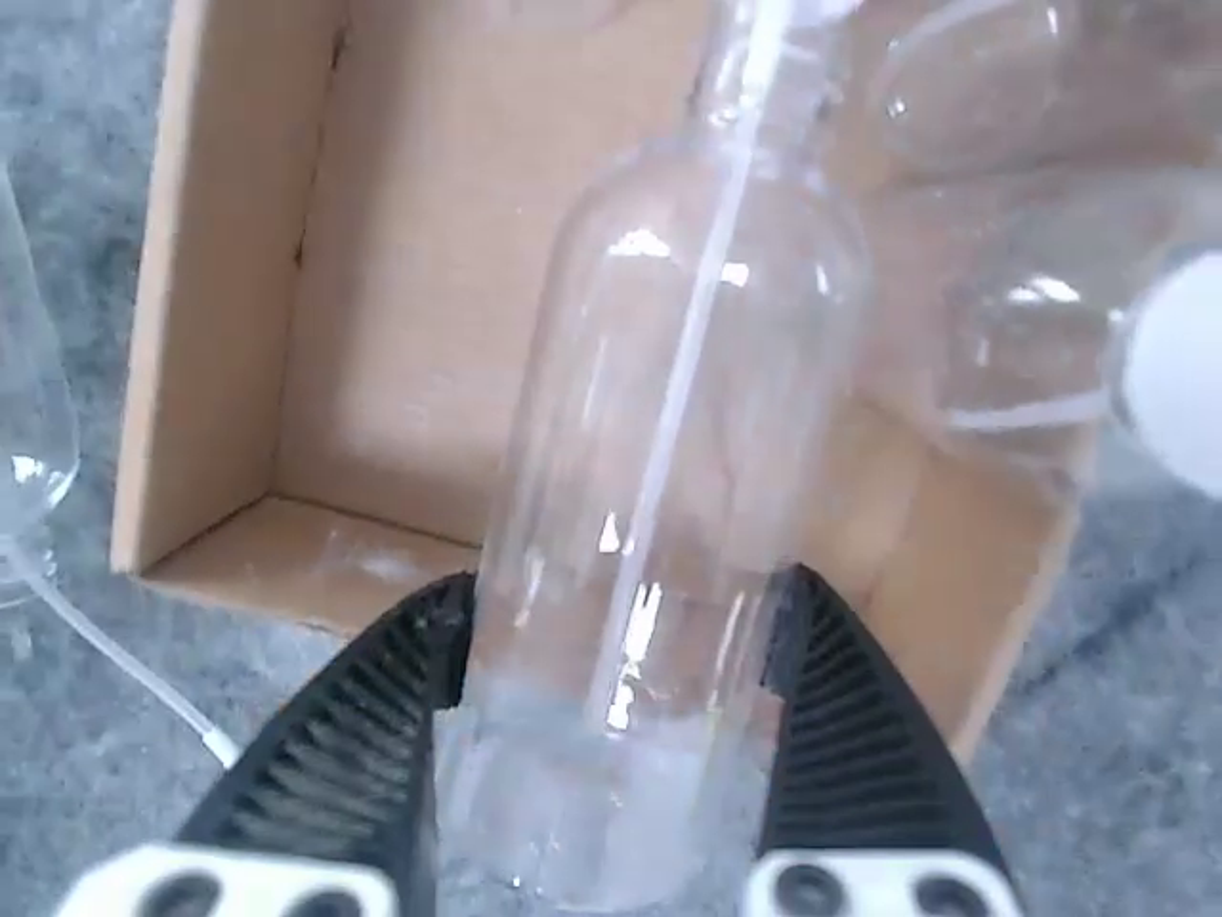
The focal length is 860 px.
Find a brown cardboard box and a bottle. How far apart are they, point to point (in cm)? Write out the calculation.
Brown cardboard box: pixel (375, 161), depth ≈ 18.5 cm
Bottle: pixel (707, 277), depth ≈ 11.6 cm
Gap in the image plane ≈ 7.6 cm
Depth gap = 18.5 - 11.6 = 6.9 cm
Straight-line distance = sqrt(gap in the image plane^2 + depth gap^2) = sqrt(7.6^2 + 6.9^2) = 10.3 cm
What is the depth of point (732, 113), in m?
0.11
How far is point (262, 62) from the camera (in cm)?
15.7
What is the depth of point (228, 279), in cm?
16.7
